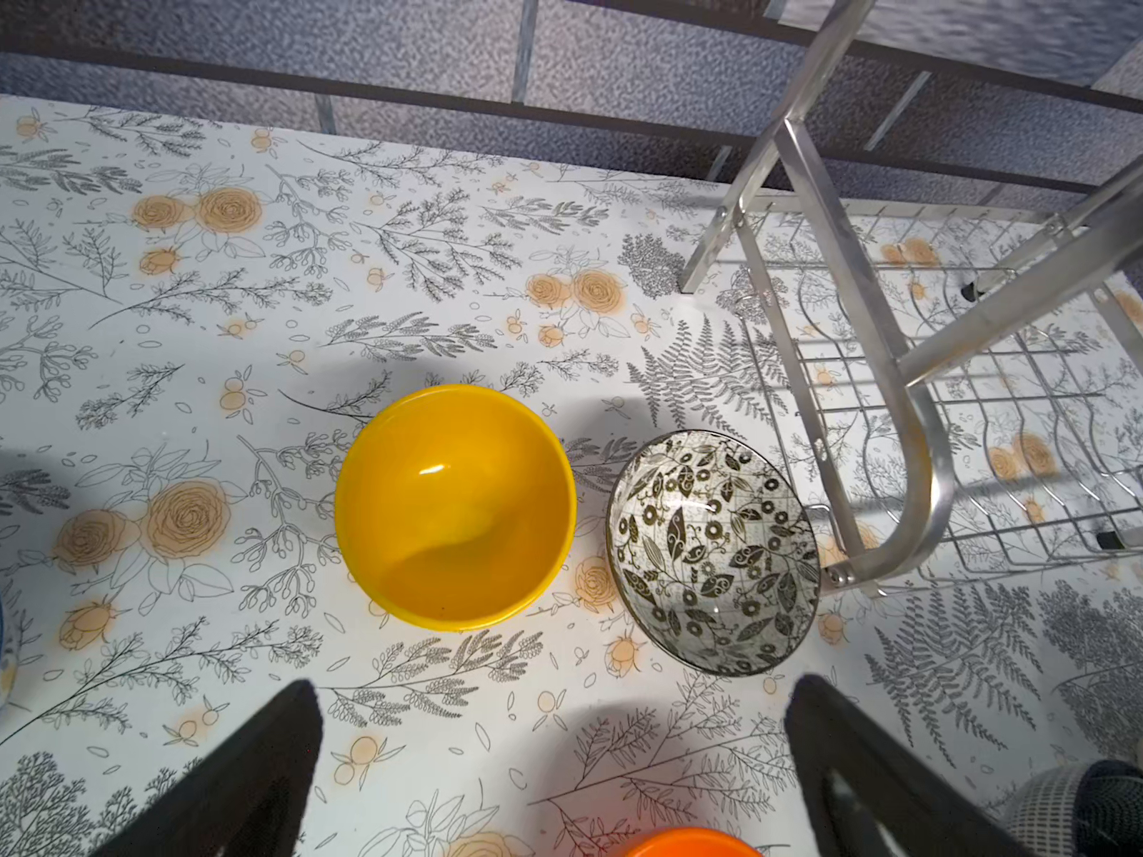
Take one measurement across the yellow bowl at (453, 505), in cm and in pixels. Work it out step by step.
Physical span: about 11.2 cm
Edges: (334, 508), (576, 508)
Span in the image = 576 - 334 = 242 px
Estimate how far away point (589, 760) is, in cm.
24.6
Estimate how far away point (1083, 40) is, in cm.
42.6
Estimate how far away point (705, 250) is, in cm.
35.6
